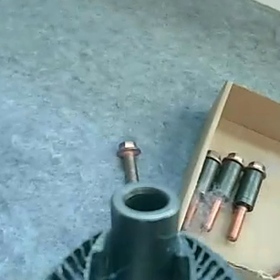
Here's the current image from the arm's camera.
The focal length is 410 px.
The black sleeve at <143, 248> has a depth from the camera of 11 centimetres.
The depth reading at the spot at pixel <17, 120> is 36 centimetres.
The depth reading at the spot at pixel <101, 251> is 11 centimetres.
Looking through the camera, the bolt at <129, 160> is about 34 centimetres away.
